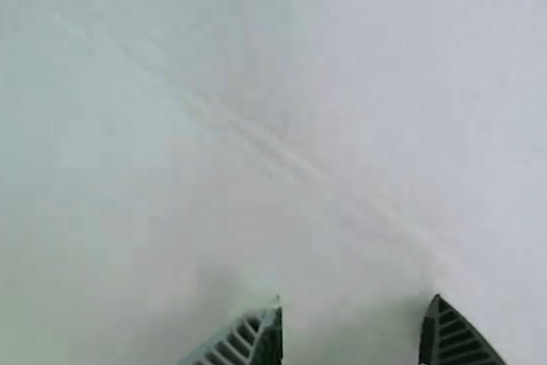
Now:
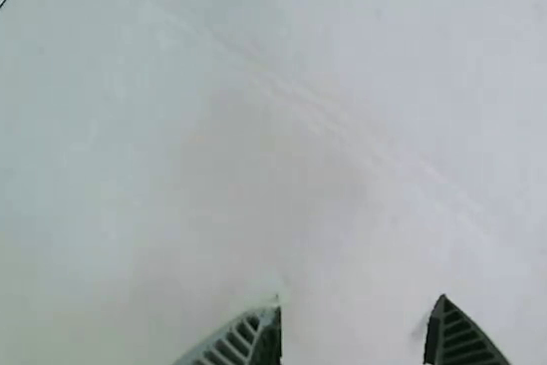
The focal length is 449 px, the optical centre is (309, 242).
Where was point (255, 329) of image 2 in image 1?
on the gripper
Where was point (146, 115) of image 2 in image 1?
out of view
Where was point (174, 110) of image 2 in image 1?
out of view
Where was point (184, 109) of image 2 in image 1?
out of view
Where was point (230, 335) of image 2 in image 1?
on the gripper
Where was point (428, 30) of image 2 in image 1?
out of view
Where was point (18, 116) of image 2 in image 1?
out of view
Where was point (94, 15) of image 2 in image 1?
out of view
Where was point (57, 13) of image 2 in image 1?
out of view
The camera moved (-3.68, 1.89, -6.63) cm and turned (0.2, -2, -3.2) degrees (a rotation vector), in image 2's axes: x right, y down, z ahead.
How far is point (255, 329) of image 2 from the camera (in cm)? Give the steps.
Same point in image 1: it moves with the camera, so can't triangulate
Depth ≈ 12.2 cm
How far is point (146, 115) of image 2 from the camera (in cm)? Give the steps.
Same point in image 1: out of view, so can't triangulate
Depth ≈ 21.4 cm
